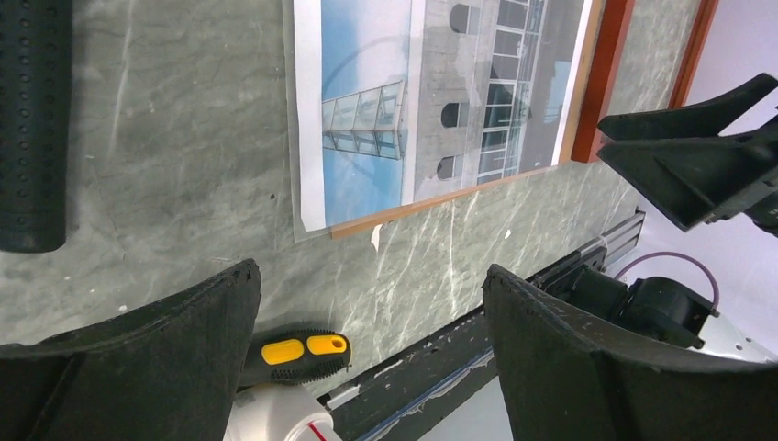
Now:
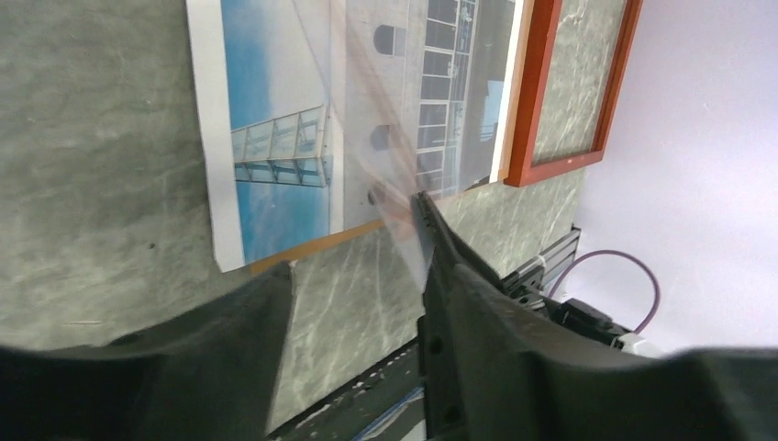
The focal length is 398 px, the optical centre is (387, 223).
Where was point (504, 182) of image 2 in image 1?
[571, 159]
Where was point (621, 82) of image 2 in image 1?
[699, 56]
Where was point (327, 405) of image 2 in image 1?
[401, 360]
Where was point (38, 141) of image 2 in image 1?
[198, 100]
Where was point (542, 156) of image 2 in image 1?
hidden
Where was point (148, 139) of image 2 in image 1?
[275, 101]
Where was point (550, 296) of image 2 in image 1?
[611, 279]
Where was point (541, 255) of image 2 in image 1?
[604, 236]
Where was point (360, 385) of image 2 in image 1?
[429, 345]
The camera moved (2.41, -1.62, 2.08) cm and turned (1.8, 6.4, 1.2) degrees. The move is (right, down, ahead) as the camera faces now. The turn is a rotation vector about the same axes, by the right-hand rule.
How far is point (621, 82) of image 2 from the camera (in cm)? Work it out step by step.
In image 1: (699, 56)
Lens distortion: small
Corrected for the turn = (699, 56) rotated by (-1.8, -6.4, -1.2) degrees = (627, 77)
Disparity in x = 627 - 621 = 6 px, too small to triangulate
Estimated depth ≈ 62.2 cm
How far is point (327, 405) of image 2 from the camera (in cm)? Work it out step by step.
In image 1: (401, 360)
Lens distortion: small
Corrected for the turn = (401, 360) rotated by (-1.8, -6.4, -1.2) degrees = (359, 375)
Disparity in x = 359 - 327 = 32 px
Pixels from centre = 359 - 387 = -28 px
Depth = (focal length × move right - pixels from centre × move ahead) / disparity = (398 × 2.41 - (-28) × 2.08) / 32 = (959.18 - (-58.24)) / 32 = 1017.42 / 32 = 31.8 cm
